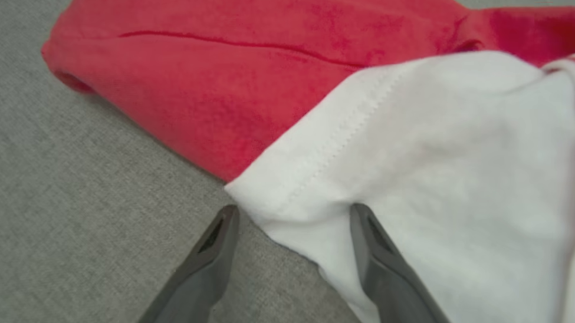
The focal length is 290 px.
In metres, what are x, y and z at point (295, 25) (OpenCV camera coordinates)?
(0.003, -0.054, 0.114)

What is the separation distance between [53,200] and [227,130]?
0.07 meters

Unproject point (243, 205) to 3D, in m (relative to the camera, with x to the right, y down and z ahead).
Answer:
(-0.015, 0.015, 0.102)

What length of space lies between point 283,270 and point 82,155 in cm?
9.4

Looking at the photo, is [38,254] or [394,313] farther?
[38,254]

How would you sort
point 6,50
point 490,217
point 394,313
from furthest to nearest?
point 6,50
point 490,217
point 394,313

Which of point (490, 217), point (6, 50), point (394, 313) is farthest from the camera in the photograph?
point (6, 50)

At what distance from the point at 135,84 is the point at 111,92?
1.1 centimetres

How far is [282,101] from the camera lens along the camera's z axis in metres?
0.11

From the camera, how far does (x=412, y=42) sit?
11.6cm

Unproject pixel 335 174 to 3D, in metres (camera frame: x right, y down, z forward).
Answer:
(0.017, 0.005, 0.101)

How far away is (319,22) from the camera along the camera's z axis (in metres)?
0.12

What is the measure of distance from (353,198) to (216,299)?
5.4 centimetres

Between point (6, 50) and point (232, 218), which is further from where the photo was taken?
point (6, 50)

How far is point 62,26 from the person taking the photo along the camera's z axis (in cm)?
10.9

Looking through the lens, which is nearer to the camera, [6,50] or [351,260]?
[351,260]

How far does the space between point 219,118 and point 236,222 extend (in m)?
0.04

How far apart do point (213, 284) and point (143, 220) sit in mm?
46

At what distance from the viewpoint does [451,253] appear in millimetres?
94

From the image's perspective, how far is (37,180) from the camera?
0.372ft

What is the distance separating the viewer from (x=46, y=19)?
15.6 centimetres

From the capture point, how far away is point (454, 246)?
0.311 feet

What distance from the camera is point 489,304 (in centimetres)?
8.6
